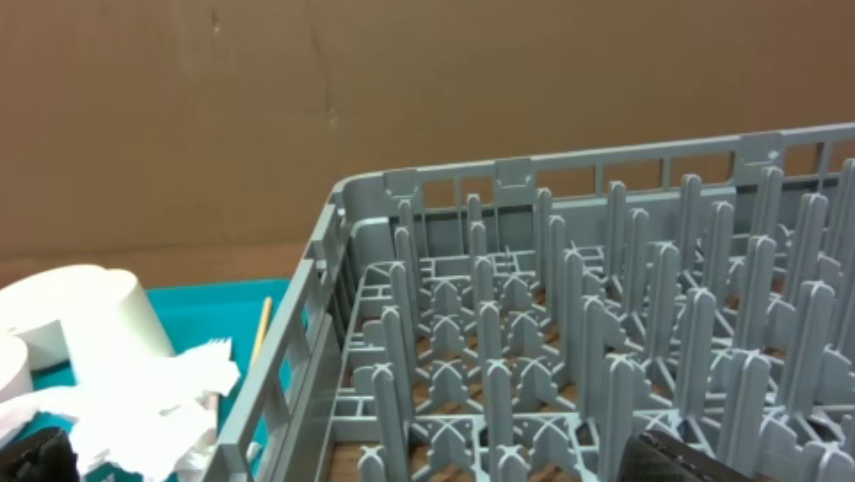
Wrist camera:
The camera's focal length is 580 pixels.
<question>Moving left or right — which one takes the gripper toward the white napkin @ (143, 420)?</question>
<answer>left</answer>
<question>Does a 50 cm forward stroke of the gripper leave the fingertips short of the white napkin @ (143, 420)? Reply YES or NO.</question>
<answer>NO</answer>
